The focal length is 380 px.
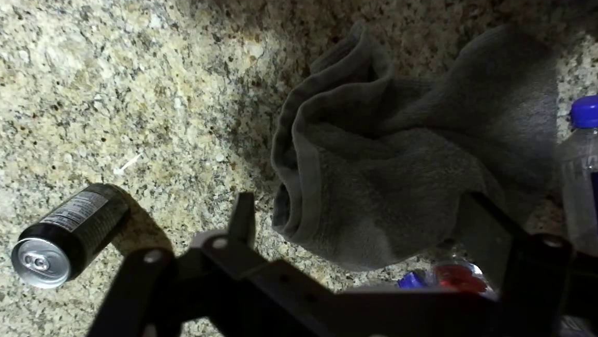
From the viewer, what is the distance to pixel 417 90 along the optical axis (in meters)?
0.393

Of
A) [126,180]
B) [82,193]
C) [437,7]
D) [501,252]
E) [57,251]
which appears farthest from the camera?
[126,180]

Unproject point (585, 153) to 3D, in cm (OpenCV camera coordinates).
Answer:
(27.3, -1.5, 36.9)

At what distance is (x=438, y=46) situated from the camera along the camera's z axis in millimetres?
384

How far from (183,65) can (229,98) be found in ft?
0.189

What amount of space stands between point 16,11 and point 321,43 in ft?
1.024

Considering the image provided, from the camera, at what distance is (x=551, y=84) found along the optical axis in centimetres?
38.9

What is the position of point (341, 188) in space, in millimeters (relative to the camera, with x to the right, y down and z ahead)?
(36, 17, 324)

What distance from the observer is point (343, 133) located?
0.349 metres

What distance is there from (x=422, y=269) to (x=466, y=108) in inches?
7.79

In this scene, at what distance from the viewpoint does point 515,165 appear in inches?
16.37

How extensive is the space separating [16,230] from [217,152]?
0.286m

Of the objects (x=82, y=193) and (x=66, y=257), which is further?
(x=82, y=193)

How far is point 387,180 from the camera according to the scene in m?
0.332

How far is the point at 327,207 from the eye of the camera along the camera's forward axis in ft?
1.068

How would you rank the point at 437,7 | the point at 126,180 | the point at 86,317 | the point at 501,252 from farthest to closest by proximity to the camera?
the point at 86,317, the point at 126,180, the point at 437,7, the point at 501,252

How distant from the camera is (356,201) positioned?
32.6 centimetres

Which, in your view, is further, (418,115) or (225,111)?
(225,111)

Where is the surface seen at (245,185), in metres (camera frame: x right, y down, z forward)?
(-0.063, 0.020, 0.444)

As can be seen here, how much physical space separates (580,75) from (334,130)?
0.259 metres

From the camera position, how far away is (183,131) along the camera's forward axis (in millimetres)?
423

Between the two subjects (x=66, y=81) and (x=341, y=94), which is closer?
(x=341, y=94)

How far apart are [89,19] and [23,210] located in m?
0.253
